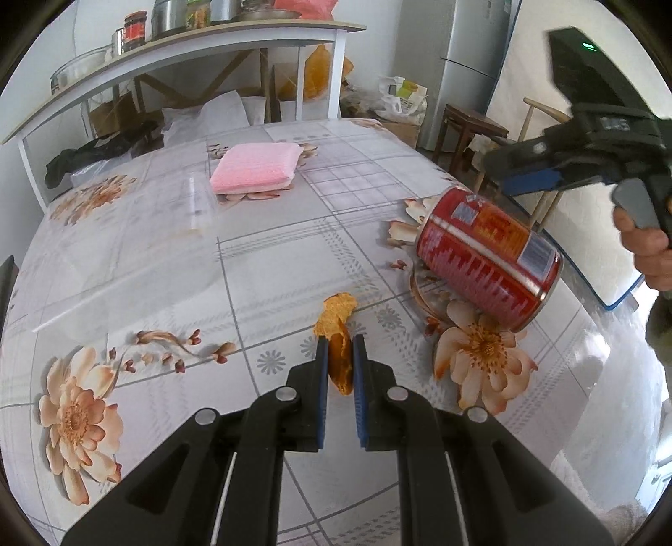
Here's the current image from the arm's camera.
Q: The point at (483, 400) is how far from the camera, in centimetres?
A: 12.2 cm
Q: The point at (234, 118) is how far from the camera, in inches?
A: 38.6 in
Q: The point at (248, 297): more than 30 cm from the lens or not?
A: No
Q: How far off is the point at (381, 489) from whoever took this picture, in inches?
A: 3.6 in
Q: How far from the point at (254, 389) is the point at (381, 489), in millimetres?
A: 82 mm
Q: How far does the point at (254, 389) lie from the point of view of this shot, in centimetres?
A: 12.2 cm
